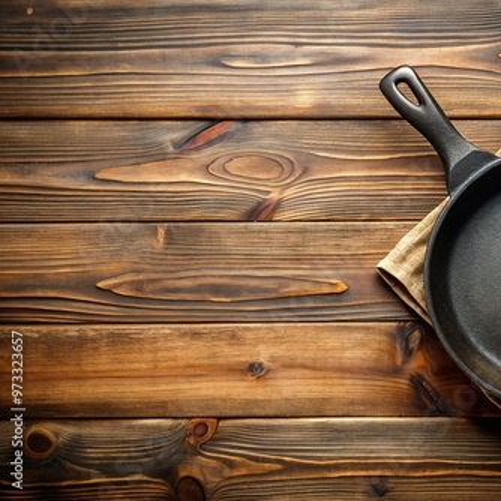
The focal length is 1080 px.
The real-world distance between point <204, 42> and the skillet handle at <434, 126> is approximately 11.1 inches.
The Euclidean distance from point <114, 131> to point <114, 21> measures 4.7 inches.
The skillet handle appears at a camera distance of 42.5 inches.
